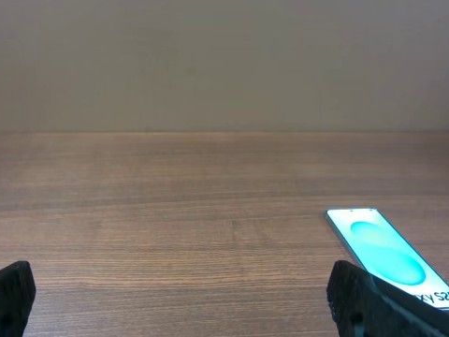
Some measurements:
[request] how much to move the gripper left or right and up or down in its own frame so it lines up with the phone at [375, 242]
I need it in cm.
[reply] 22.0 centimeters right, then 15.5 centimeters down.
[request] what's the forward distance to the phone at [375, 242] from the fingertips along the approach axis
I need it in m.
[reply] 0.202 meters.
